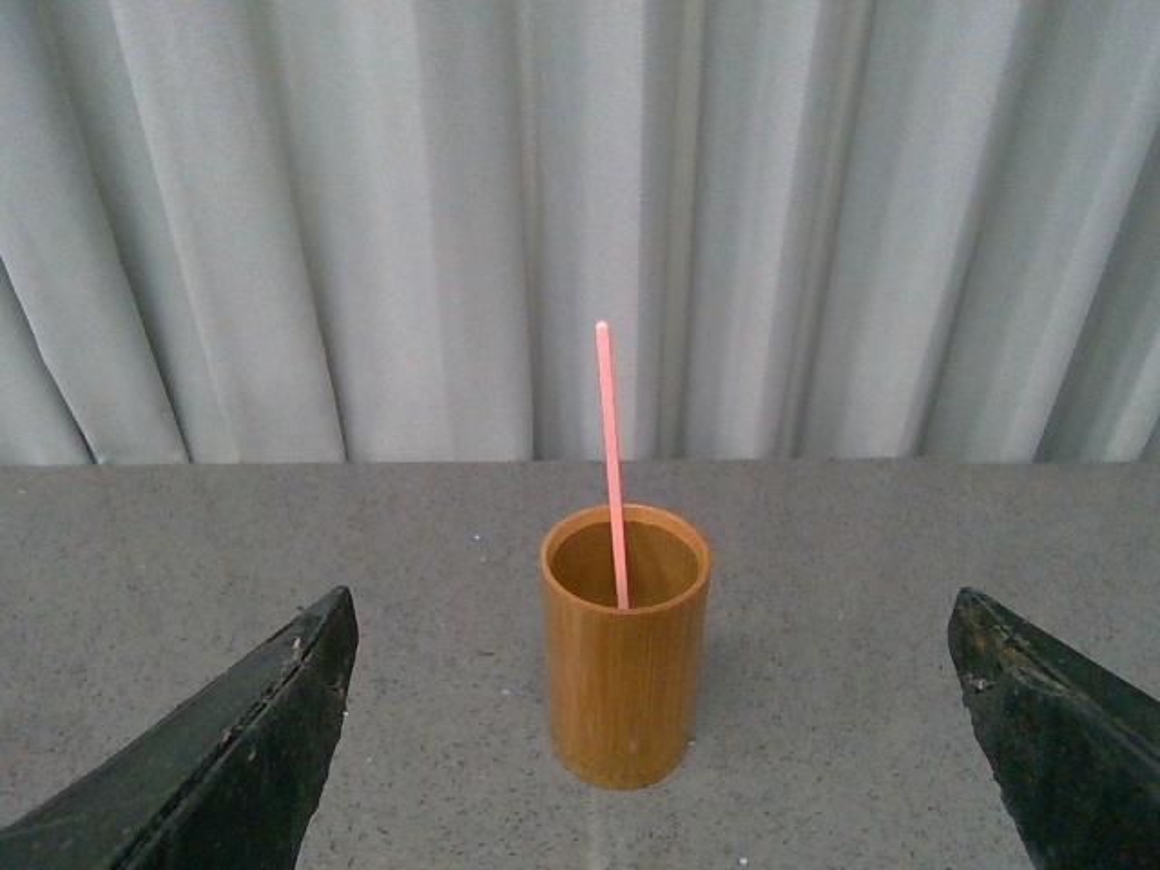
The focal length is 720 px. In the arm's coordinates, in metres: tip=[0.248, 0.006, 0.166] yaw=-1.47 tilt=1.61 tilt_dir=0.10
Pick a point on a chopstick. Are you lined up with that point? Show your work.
Chopstick: at (611, 455)
Where the gripper would land if lowered vertically: below the picture
Offset right in the picture: about 0.004 m
Offset up in the picture: about 0.253 m
Picture right, in the arm's axes = (cos(yaw), sin(yaw)) = (cos(-1.47), sin(-1.47)) = (0.101, -0.995)
Picture up, in the arm's axes = (-sin(yaw), cos(yaw)) = (0.995, 0.101)
Move = offset right * picture right + offset up * picture up = 0.004 * (0.101, -0.995) + 0.253 * (0.995, 0.101) = (0.252, 0.022) m
Goal = tip + move = (0.248, 0.006) + (0.252, 0.022) = (0.500, 0.028) m
Distance to move = sqrt(0.252^2 + 0.022^2) = 0.253 m
Lined up (within 0.02 m)? 0.253 >= 0.02, so no
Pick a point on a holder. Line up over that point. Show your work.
Holder: at (626, 642)
Where the gripper would land if lowered vertically: below the picture
Offset right in the picture: about 0.007 m
Offset up in the picture: about 0.170 m
Picture right, in the arm's axes = (cos(yaw), sin(yaw)) = (cos(-1.47), sin(-1.47)) = (0.101, -0.995)
Picture up, in the arm's axes = (-sin(yaw), cos(yaw)) = (0.995, 0.101)
Move = offset right * picture right + offset up * picture up = 0.007 * (0.101, -0.995) + 0.170 * (0.995, 0.101) = (0.170, 0.010) m
Goal = tip + move = (0.248, 0.006) + (0.170, 0.010) = (0.418, 0.016) m
Distance to move = sqrt(0.170^2 + 0.010^2) = 0.170 m
Lined up before moving (within 0.02 m)? 0.170 >= 0.02, so no
